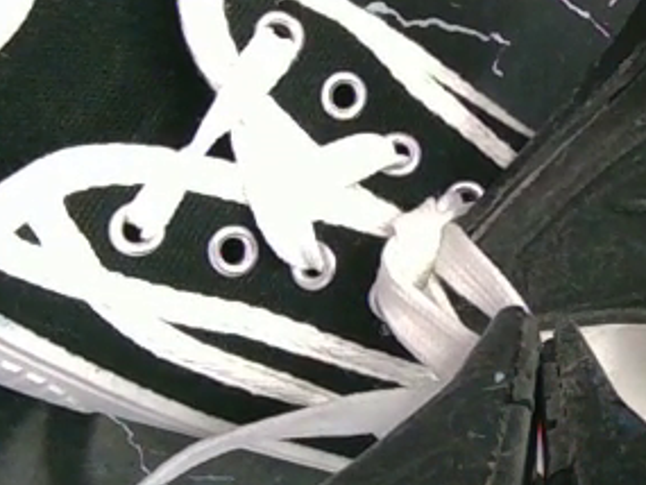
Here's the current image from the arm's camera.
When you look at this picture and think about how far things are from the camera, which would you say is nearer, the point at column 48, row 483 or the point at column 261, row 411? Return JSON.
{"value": "point at column 261, row 411"}
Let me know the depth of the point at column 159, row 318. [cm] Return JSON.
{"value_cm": 17.4}
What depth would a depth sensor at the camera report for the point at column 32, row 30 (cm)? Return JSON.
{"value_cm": 16.7}
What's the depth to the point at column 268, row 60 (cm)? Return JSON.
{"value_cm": 17.2}
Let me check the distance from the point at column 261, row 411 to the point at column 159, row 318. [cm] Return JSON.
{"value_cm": 2.6}
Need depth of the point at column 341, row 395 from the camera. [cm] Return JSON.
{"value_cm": 18.2}
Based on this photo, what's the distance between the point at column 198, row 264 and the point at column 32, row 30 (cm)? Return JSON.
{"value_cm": 4.5}
